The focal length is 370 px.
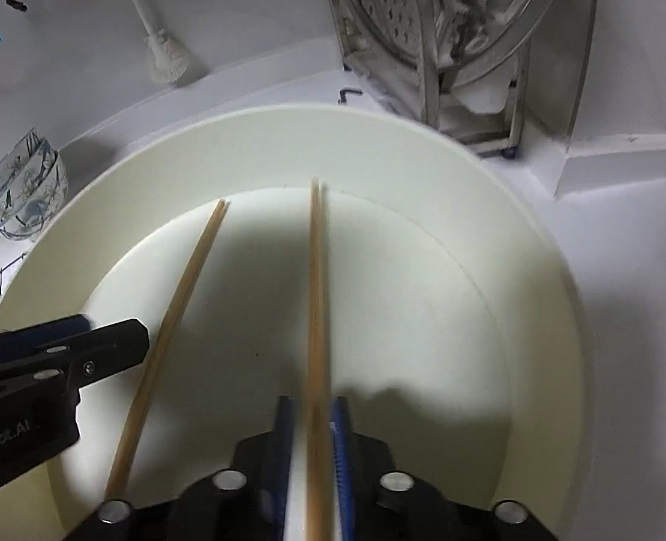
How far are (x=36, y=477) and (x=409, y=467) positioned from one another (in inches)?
8.22

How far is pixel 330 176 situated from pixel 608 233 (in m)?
0.198

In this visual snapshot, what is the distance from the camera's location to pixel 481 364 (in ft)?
0.497

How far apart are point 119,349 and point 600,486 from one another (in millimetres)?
228

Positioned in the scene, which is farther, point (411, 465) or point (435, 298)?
point (435, 298)

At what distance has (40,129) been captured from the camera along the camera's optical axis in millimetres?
336

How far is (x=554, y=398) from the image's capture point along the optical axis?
105mm

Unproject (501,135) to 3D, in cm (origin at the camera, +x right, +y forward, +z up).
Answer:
(12.8, 24.9, 10.7)

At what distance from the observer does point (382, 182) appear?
202mm

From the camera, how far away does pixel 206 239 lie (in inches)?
8.68

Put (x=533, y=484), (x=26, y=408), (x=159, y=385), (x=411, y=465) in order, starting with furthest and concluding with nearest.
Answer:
(x=159, y=385)
(x=411, y=465)
(x=533, y=484)
(x=26, y=408)

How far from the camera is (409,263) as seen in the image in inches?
7.45

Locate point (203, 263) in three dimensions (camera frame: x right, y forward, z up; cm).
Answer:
(-7.7, 21.2, 0.5)

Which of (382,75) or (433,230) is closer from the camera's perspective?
(433,230)

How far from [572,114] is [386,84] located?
17.4 cm

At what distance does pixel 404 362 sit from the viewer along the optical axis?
0.159 metres

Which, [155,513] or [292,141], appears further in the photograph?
[292,141]

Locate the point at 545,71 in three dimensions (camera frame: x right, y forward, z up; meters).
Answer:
(0.147, 0.198, 0.144)

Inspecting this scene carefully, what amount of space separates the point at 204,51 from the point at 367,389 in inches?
15.42

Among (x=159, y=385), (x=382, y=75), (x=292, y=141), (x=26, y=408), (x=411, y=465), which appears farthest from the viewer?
(x=382, y=75)

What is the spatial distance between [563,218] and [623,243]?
0.167ft

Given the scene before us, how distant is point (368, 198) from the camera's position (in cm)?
21.6

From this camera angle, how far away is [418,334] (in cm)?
16.6
